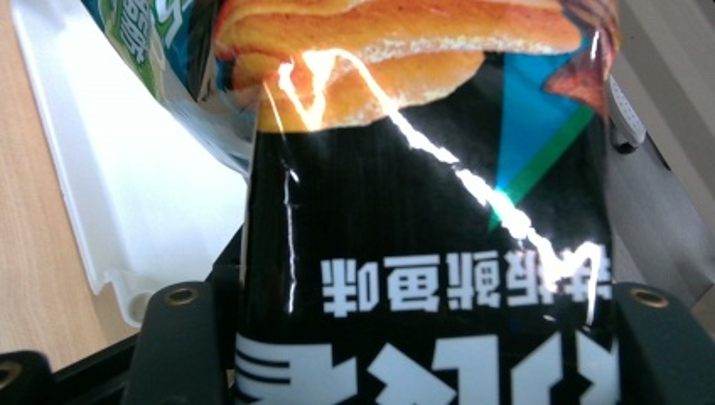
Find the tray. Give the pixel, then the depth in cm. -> column 127, row 194, 27.5 centimetres
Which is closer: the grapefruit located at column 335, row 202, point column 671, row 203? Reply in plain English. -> I can't see the grapefruit here.
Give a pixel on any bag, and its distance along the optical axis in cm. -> column 422, row 203, 5.9 centimetres
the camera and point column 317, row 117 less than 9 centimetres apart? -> Yes
